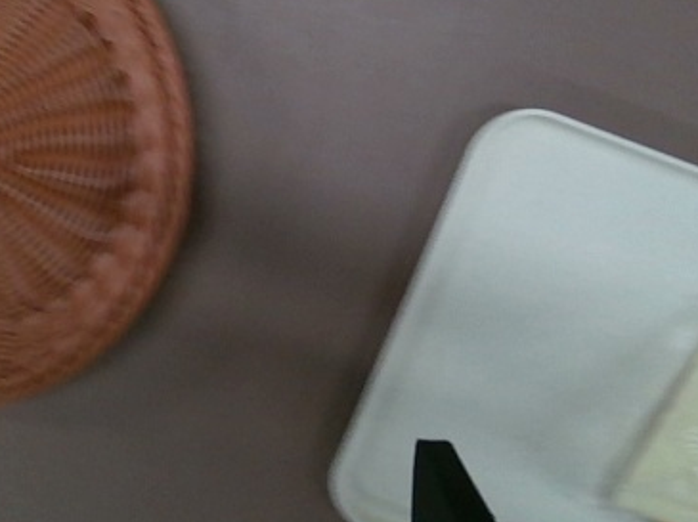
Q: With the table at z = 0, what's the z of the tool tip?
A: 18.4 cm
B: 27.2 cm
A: B
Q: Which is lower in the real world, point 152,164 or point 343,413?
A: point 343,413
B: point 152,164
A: A
